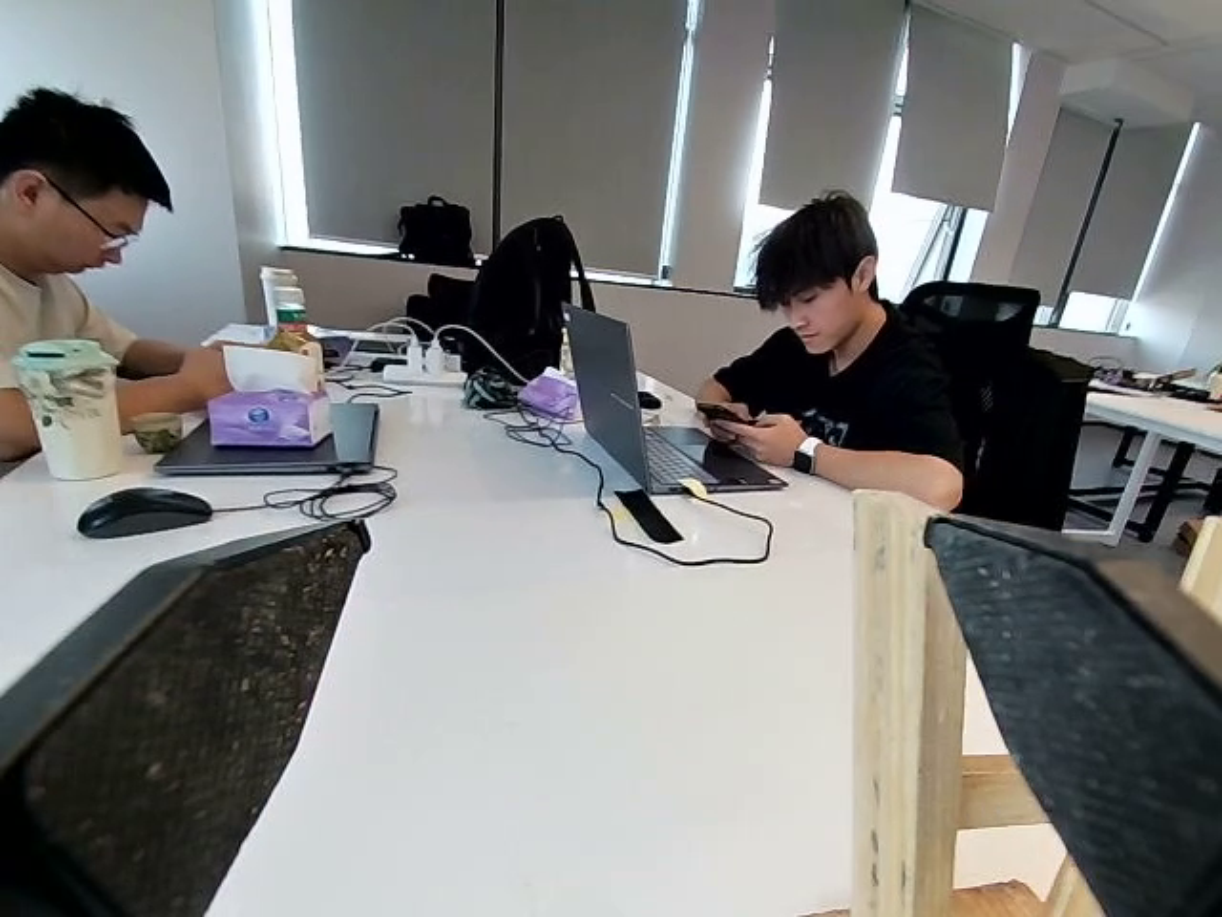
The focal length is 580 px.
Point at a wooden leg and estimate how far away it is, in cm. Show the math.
Position in the image: (909, 660)
Endpoints: (855, 704), (964, 705)
Size in the image = sqrt((964 - 855)**2 + (705 - 704)**2) = 109 px
Physical size ~ 3.7 cm
Distance = focal length * physical size / size in the image = 580 * 3.7 / 109 = 19.7 cm
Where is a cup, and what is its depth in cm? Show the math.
Position in the image: (65, 377)
Endpoints: (63, 341), (72, 478)
Size in the image = sqrt((72 - 63)**2 + (478 - 341)**2) = 137 px
Physical size ~ 14.8 cm
Distance = focal length * physical size / size in the image = 580 * 14.8 / 137 = 62.7 cm
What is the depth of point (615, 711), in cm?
41.4
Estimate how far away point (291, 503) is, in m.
0.654
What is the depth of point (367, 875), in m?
0.289
